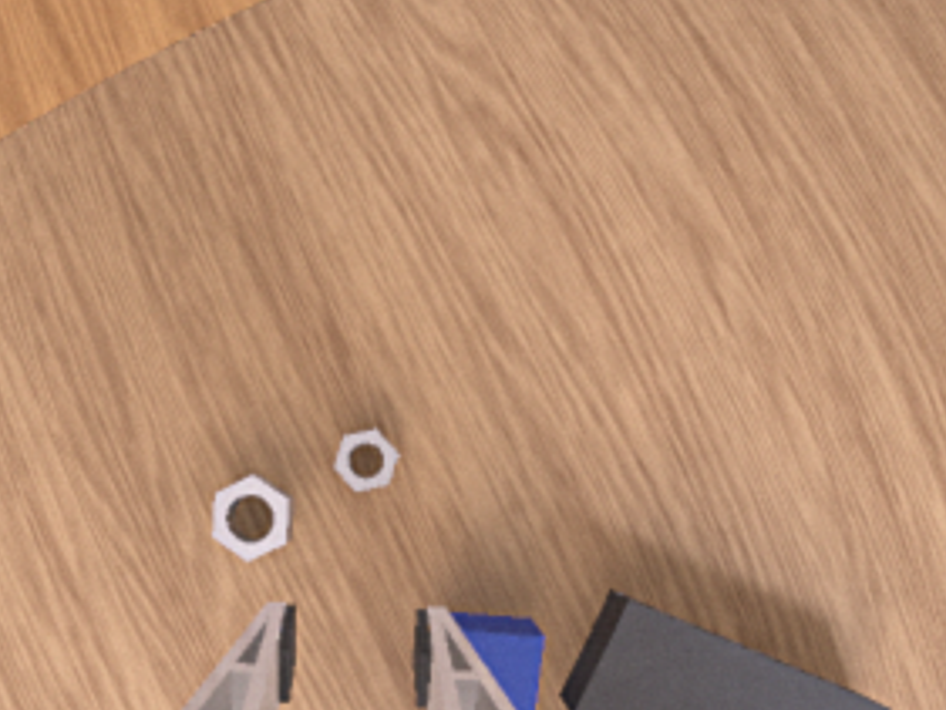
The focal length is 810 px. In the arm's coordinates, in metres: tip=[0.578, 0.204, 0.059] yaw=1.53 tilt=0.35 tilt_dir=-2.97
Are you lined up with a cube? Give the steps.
Cube: at (506, 654)
Going straight down, the gripper lands at: (390, 550)
Offset right in the picture ≈ 0.038 m
Offset up in the picture ≈ -0.029 m
Picture right, in the arm's axes = (cos(yaw), sin(yaw)) = (cos(1.53), sin(1.53)) = (0.041, 0.999)
Picture up, in the arm's axes = (-sin(yaw), cos(yaw)) = (-0.999, 0.041)
Move = offset right × picture right + offset up × picture up = 0.038 × (0.041, 0.999) + (-0.029) × (-0.999, 0.041) = (0.031, 0.037) m
New position = tip + move = (0.578, 0.204) + (0.031, 0.037) = (0.609, 0.241) m
Distance to move = √(0.031² + 0.037²) = 0.048 m
Lined up (within 0.02 m)? 0.048 ≥ 0.02, so no
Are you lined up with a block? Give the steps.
Block: at (722, 704)
Going straight down, the gripper lands at: (390, 550)
Offset right in the picture ≈ 0.114 m
Offset up in the picture ≈ -0.050 m
Picture right, in the arm's axes = (cos(yaw), sin(yaw)) = (cos(1.53), sin(1.53)) = (0.041, 0.999)
Picture up, in the arm's axes = (-sin(yaw), cos(yaw)) = (-0.999, 0.041)
Move = offset right × picture right + offset up × picture up = 0.114 × (0.041, 0.999) + (-0.050) × (-0.999, 0.041) = (0.055, 0.112) m
New position = tip + move = (0.578, 0.204) + (0.055, 0.112) = (0.633, 0.316) m
Distance to move = √(0.055² + 0.112²) = 0.125 m
Lined up (within 0.02 m)? 0.125 ≥ 0.02, so no
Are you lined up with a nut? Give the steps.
Nut: at (345, 459)
Going straight down, the gripper lands at: (390, 550)
Offset right in the picture ≈ -0.016 m
Offset up in the picture ≈ 0.031 m
Picture right, in the arm's axes = (cos(yaw), sin(yaw)) = (cos(1.53), sin(1.53)) = (0.041, 0.999)
Picture up, in the arm's axes = (-sin(yaw), cos(yaw)) = (-0.999, 0.041)
Move = offset right × picture right + offset up × picture up = -0.016 × (0.041, 0.999) + 0.031 × (-0.999, 0.041) = (-0.032, -0.015) m
New position = tip + move = (0.578, 0.204) + (-0.032, -0.015) = (0.546, 0.189) m
Distance to move = √((-0.032)² + (-0.015)²) = 0.035 m
Lined up (within 0.02 m)? 0.035 ≥ 0.02, so no
